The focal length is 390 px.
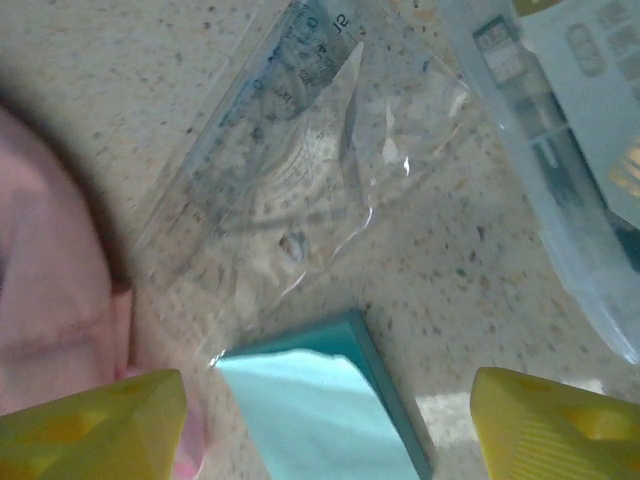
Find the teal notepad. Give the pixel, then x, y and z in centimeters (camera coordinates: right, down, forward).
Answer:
[320, 410], at (0.0, 7.0, 16.4)

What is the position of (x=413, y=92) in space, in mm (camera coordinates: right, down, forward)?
(30, -50, 129)

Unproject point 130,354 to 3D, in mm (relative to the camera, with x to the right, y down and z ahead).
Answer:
(-117, 68, 238)

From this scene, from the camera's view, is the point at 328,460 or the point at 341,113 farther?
the point at 328,460

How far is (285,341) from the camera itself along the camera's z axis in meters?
0.16

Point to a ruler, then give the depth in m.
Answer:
[270, 170], 0.161 m

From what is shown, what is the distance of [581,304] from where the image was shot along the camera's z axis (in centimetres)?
12.0

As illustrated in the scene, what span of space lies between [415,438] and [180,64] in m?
0.19

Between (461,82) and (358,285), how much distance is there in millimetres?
80

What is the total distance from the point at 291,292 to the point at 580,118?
0.12m

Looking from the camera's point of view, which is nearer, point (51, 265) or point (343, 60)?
point (343, 60)

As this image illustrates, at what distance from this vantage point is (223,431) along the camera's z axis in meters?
0.21

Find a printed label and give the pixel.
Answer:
(590, 100)

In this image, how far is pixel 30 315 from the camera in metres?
0.19

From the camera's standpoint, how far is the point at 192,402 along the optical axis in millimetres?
220

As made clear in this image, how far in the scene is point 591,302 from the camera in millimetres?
119

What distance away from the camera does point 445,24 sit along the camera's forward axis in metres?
0.12

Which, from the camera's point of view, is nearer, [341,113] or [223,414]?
[341,113]

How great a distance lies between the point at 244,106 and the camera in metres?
0.16

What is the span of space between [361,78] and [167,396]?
0.12 metres
